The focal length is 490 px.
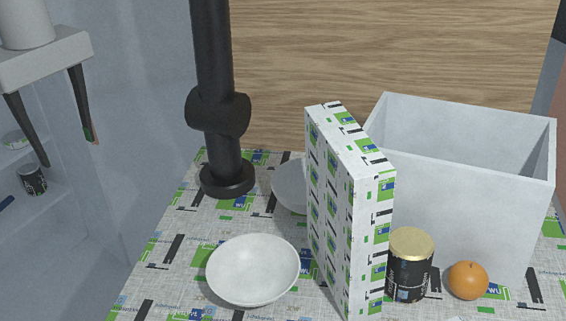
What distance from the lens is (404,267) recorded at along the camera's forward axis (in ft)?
2.50

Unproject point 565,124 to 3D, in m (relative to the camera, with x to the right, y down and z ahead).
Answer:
(1.184, -0.152, 2.068)

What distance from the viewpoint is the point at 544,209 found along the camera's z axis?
0.72 metres

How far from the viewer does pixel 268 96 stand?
1318 mm

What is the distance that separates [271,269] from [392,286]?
0.703ft

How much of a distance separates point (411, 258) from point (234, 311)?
30.0 cm

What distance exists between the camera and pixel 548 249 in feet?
2.93

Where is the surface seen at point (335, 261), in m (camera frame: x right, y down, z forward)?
(0.082, 0.156, 0.768)

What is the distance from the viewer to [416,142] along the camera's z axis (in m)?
0.97

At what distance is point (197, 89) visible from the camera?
97.5 centimetres

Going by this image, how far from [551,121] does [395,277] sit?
1.240ft

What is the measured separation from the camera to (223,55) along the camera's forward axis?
0.90 m

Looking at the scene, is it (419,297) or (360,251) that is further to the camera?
(419,297)

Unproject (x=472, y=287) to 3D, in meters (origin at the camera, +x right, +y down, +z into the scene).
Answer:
(0.299, 0.200, 0.780)

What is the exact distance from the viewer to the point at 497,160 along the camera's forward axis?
920mm

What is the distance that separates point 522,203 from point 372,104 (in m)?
0.60

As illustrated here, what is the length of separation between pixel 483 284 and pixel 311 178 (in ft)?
1.05

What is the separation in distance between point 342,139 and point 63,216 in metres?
1.71

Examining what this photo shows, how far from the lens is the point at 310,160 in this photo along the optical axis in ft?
2.60
